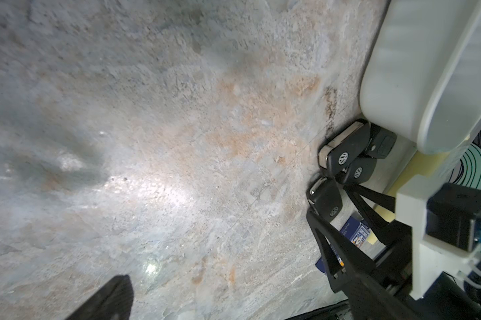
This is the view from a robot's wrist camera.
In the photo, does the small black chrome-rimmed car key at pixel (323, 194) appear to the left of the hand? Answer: nope
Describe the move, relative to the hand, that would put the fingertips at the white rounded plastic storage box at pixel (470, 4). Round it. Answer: 14 centimeters right, 10 centimeters up and 9 centimeters forward
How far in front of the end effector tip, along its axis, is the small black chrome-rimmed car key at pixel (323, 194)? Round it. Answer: 13 centimeters
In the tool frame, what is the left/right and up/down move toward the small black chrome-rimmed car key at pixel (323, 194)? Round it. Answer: 9 centimeters right and 5 centimeters down
